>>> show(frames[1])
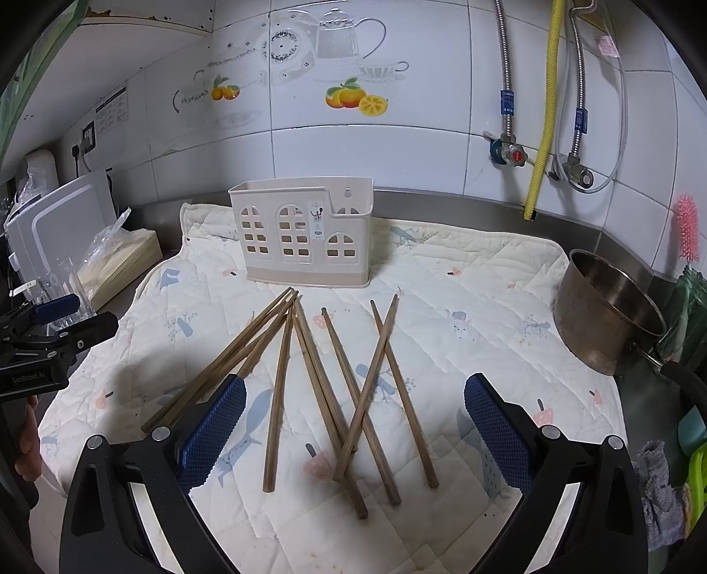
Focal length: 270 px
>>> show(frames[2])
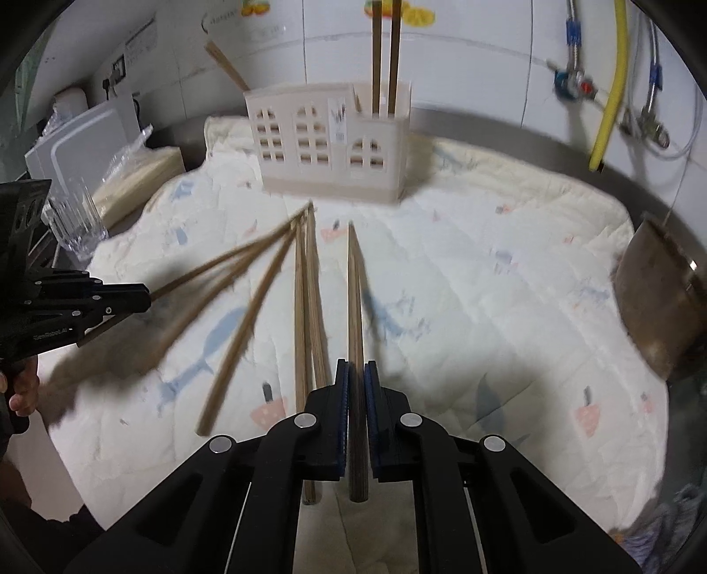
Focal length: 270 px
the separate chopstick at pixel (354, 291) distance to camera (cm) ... 19.7
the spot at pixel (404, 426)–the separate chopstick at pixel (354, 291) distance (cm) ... 12.9
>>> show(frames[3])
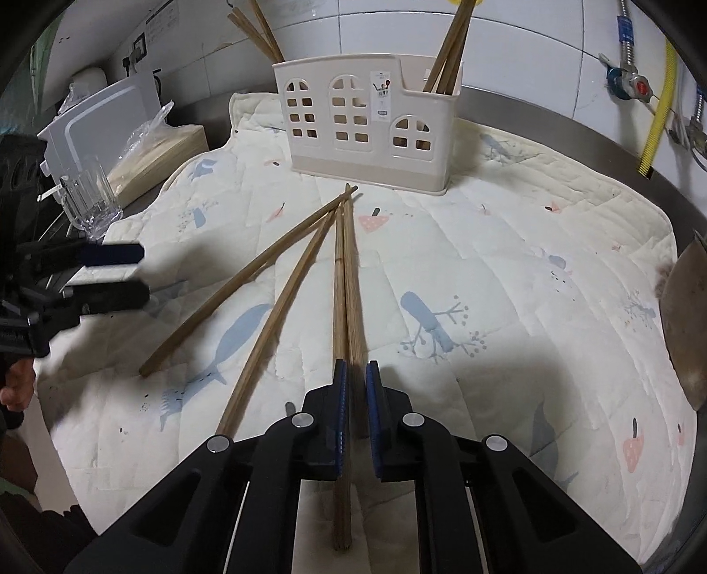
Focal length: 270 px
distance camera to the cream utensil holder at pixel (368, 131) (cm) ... 22.7
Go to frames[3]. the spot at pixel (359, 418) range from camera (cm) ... 12.0
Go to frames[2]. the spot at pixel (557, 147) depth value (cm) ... 24.3
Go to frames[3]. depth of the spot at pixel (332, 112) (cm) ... 22.5
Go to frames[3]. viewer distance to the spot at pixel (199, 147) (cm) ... 42.0
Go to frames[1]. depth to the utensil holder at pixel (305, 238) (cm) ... 34.3
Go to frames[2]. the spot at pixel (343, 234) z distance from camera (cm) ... 25.9
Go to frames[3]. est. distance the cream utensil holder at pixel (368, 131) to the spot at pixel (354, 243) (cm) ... 12.3
